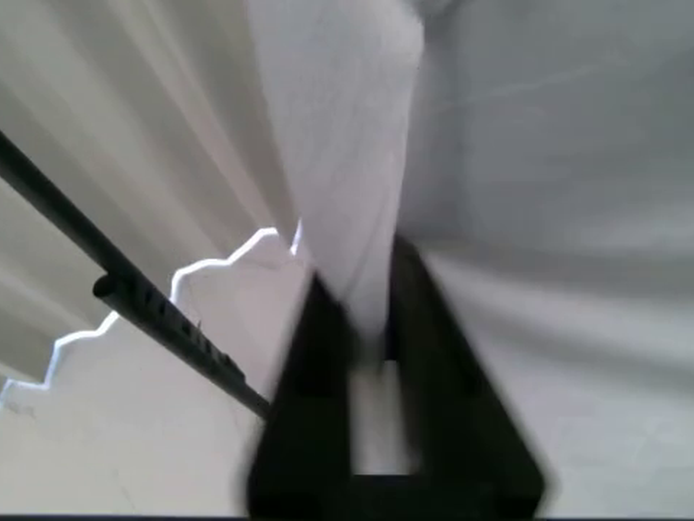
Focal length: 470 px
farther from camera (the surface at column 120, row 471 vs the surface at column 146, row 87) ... surface at column 120, row 471
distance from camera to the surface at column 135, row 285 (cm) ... 40.5
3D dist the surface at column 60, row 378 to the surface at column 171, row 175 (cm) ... 68.5
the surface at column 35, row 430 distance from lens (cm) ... 117.6
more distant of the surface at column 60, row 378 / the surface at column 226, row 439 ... surface at column 60, row 378
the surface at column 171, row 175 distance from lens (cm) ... 107.4
